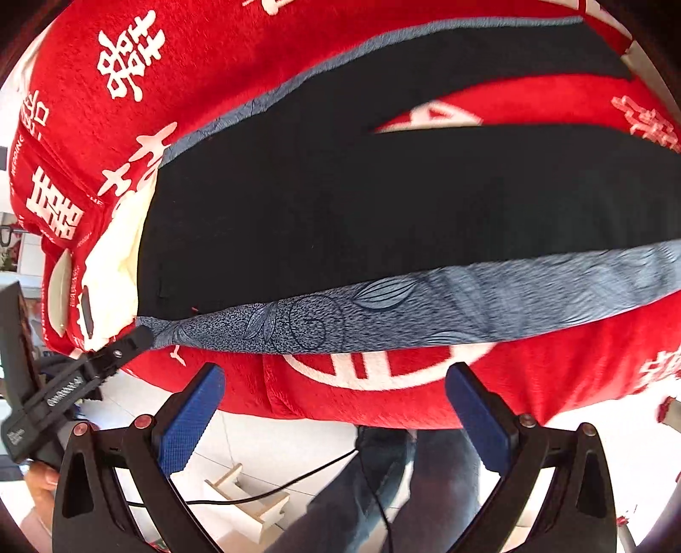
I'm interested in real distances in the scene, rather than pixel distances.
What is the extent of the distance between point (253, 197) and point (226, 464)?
1148 millimetres

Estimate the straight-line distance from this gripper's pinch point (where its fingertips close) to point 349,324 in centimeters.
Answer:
6.7

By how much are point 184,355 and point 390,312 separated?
0.885ft

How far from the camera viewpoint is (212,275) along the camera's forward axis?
258 millimetres

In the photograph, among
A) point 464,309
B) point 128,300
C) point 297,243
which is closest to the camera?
point 464,309

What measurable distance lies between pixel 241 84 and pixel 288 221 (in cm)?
33.8

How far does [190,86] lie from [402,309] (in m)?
0.498

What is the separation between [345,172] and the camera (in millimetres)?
200

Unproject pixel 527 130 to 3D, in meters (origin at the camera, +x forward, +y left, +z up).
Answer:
(0.135, -0.153, 0.126)

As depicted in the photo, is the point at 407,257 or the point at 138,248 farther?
the point at 138,248

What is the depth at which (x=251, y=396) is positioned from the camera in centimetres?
26.6

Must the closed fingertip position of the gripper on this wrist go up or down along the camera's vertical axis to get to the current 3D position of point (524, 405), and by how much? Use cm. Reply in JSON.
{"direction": "down", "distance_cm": 5.9}

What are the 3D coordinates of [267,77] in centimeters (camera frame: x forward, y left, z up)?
(32.4, 11.3, 35.8)

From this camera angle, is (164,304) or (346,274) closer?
(346,274)

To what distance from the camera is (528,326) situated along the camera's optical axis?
0.458 feet

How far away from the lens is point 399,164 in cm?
17.8

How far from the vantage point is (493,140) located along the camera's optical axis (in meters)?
0.146

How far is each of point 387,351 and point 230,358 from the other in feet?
0.581

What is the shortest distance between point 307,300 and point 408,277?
0.083 meters

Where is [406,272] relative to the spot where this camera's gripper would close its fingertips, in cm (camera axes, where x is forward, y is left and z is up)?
(4.6, -4.9, 4.7)

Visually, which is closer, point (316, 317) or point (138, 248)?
point (316, 317)

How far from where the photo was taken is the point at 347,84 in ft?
0.770

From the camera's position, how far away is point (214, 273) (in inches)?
10.13

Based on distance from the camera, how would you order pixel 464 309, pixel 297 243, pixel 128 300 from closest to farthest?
1. pixel 464 309
2. pixel 297 243
3. pixel 128 300

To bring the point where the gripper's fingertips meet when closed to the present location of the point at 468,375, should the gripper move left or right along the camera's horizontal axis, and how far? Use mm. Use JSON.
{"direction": "right", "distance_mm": 54}

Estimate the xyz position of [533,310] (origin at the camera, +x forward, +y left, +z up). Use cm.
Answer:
(13.7, -13.4, -1.4)

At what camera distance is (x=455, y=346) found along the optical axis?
171 mm
